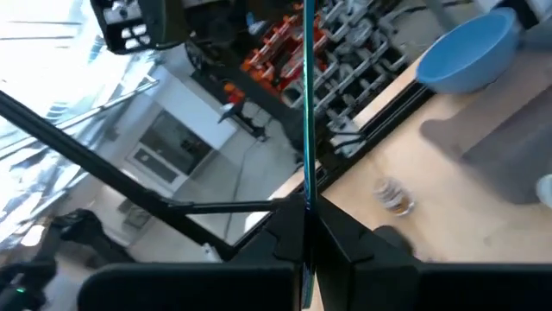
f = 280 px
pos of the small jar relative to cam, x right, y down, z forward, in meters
(0.165, 0.054, 0.400)
